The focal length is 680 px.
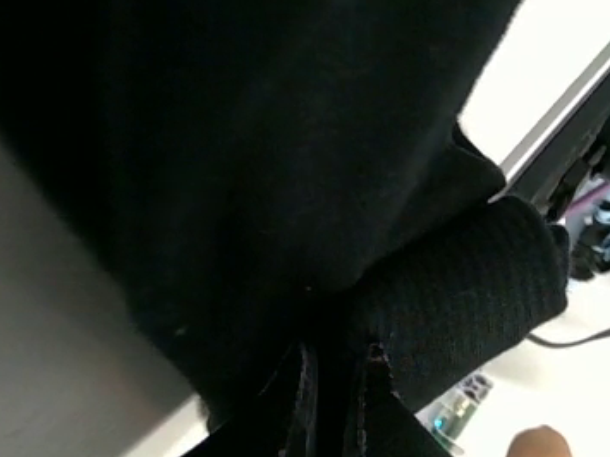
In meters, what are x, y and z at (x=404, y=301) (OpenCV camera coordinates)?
(0.021, 0.016, 0.142)

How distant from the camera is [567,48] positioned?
0.723 ft

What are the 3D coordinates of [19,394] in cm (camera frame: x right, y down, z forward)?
(-3.7, 2.2, 9.0)

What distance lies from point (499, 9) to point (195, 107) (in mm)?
50

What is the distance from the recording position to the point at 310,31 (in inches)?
3.19

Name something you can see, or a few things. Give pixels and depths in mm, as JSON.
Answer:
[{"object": "black sock", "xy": [253, 83], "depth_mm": 80}]

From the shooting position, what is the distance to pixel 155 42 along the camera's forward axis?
0.07 metres

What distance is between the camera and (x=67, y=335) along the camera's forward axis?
9.1 centimetres

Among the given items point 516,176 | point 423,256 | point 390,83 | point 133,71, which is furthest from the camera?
point 516,176

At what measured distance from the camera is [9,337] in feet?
0.27

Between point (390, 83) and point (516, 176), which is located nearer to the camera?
point (390, 83)

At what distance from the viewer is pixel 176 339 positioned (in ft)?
0.35

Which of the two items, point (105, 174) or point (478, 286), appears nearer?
point (105, 174)

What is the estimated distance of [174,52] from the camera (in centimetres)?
7.0

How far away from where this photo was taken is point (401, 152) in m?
0.11

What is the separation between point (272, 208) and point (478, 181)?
2.66 inches

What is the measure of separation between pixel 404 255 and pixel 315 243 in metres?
0.04

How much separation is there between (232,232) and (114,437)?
4.8 cm
